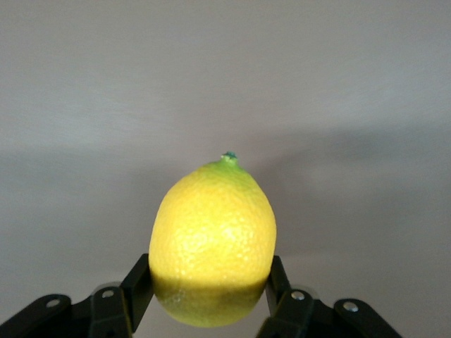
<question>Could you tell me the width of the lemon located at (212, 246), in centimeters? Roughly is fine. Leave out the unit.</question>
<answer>6</answer>
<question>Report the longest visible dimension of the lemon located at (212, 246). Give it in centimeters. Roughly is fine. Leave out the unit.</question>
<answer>8</answer>
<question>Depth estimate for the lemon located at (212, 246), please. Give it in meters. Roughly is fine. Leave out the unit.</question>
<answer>0.11</answer>
